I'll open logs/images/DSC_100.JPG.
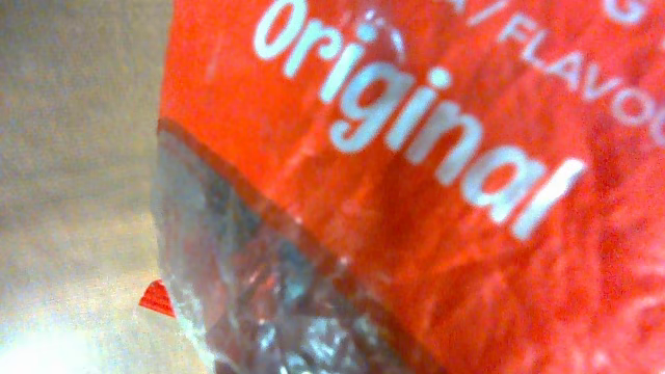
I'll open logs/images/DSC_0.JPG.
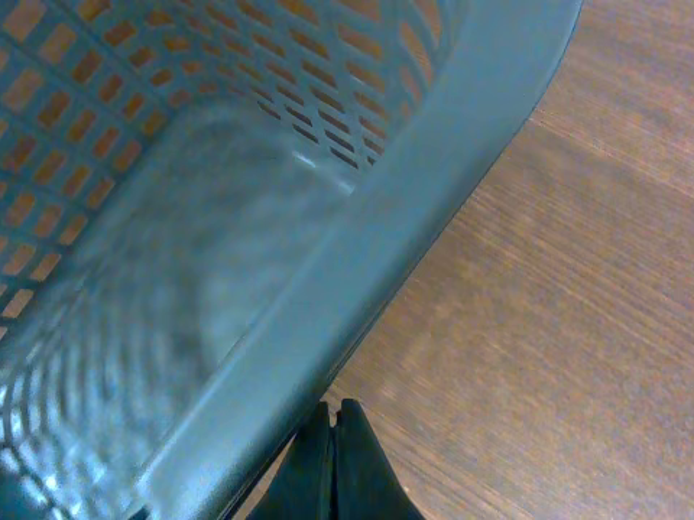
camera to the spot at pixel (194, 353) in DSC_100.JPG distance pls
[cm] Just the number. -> 29.5
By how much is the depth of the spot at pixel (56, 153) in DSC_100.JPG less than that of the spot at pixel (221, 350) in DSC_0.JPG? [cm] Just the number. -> 8.1
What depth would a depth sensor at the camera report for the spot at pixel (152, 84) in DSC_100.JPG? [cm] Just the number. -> 27.9
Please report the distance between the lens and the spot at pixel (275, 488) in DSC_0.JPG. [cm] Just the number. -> 6.3
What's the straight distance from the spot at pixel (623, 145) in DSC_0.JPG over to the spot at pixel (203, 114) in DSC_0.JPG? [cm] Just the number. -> 31.9
